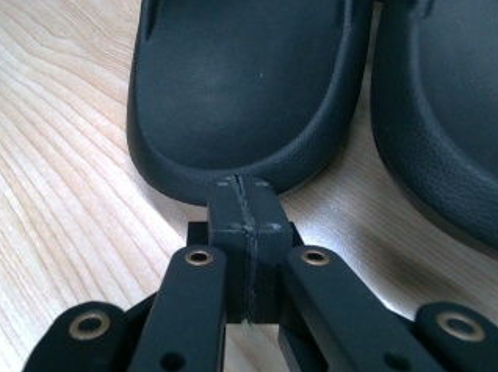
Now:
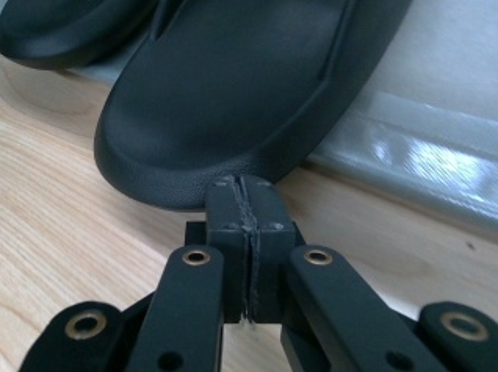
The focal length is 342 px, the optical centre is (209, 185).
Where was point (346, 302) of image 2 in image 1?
on the gripper
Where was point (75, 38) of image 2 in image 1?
out of view
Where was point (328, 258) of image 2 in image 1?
on the gripper
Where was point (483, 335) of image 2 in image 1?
on the gripper
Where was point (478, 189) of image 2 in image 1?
out of view
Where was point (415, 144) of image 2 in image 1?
out of view
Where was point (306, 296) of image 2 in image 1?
on the gripper
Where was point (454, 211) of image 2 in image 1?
out of view
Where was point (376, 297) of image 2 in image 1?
on the gripper
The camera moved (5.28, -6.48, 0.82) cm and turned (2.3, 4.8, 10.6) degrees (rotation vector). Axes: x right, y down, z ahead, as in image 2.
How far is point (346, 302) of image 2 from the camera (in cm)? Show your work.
In image 1: it moves with the camera, so can't triangulate
Depth: about 5.8 cm
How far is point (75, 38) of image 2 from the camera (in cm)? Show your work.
In image 1: out of view, so can't triangulate
Depth: about 17.3 cm
